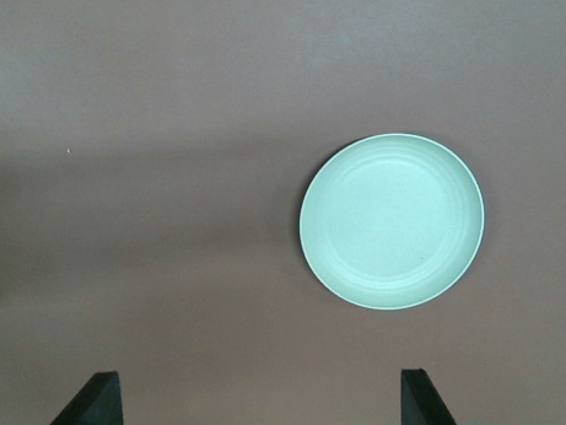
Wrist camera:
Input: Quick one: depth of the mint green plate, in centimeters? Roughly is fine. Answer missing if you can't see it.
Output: ~59 cm
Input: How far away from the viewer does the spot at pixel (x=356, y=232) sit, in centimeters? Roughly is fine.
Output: ~59 cm
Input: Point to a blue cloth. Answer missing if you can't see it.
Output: missing
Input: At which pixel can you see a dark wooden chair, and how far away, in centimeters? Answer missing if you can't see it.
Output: missing
